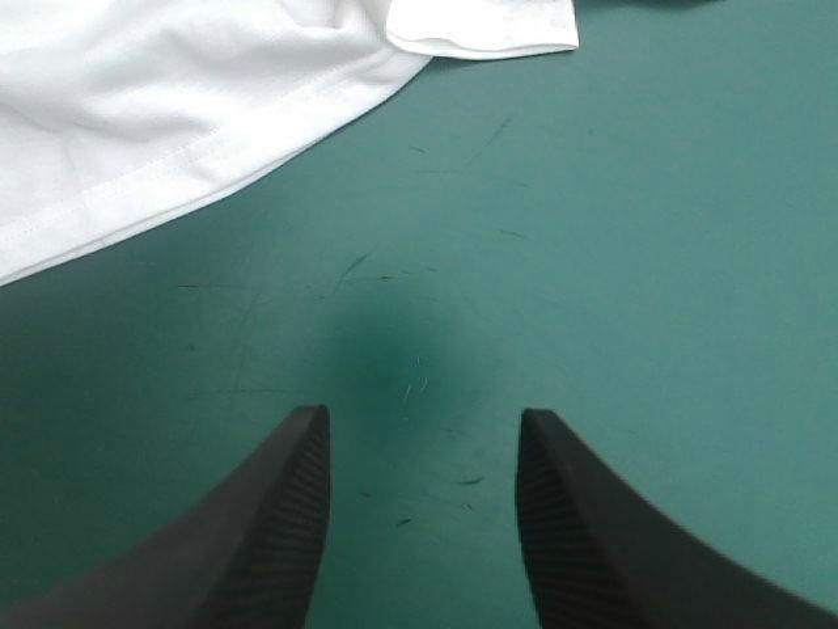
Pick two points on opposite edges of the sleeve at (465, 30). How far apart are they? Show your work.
True size ≈ 8.0 cm
Edges: (386, 30), (576, 30)
Size in pixels = 576 − 386 = 190 px
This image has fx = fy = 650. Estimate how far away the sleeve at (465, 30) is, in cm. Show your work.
Depth = focal length × true size / size in pixels = 650 × 8.0 / 190 = 27.4 cm
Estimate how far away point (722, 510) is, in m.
0.27
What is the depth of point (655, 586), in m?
0.07
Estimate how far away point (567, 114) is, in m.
0.28
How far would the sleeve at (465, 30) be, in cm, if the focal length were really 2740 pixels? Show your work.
Depth = focal length × true size / size in pixels = 2740 × 8.0 / 190 = 115.4 cm
